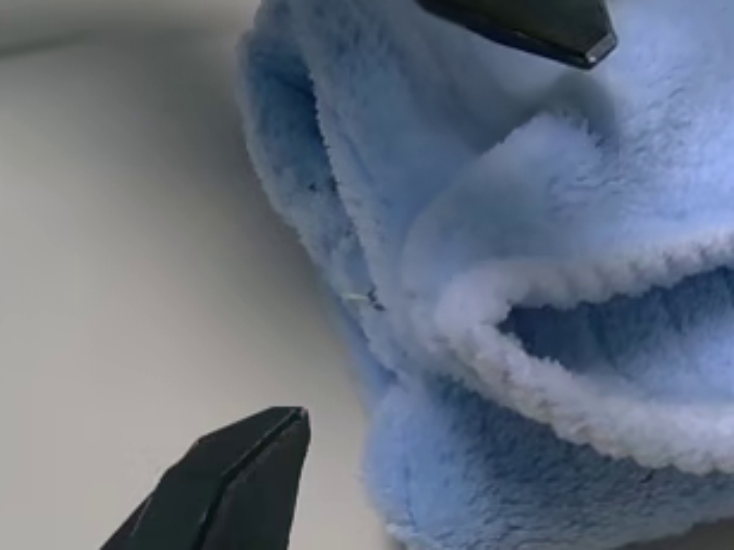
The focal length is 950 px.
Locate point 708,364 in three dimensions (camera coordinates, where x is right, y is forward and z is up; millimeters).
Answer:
(57, 153, -15)

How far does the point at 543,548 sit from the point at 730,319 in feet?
0.168

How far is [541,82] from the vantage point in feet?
0.572

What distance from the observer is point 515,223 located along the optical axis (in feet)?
0.505

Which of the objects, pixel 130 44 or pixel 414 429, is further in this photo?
pixel 130 44

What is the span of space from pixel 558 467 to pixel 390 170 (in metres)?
0.060

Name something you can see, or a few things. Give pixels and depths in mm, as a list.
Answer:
- towel [632,343]: 154 mm

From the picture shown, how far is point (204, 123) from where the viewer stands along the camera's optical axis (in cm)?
25.6

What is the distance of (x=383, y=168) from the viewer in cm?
17.1

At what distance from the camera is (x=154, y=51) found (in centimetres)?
27.0

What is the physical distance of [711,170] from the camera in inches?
6.25

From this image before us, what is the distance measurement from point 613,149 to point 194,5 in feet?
0.528

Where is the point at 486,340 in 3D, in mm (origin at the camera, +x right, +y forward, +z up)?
(18, 143, -10)

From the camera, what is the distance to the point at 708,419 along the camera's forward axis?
144 millimetres

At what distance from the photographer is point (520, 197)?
0.157m
